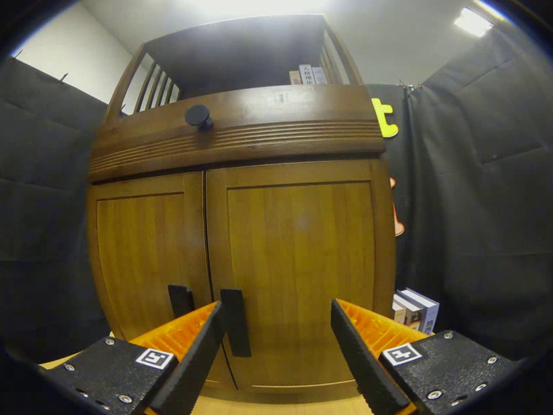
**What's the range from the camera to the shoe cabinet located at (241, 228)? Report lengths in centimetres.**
31.3

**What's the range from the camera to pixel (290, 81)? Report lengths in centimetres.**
61.5

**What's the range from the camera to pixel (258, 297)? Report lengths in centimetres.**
30.4

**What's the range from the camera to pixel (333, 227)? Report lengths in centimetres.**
30.5

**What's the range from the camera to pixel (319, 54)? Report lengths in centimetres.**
59.4

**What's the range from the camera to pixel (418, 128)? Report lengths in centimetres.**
93.2

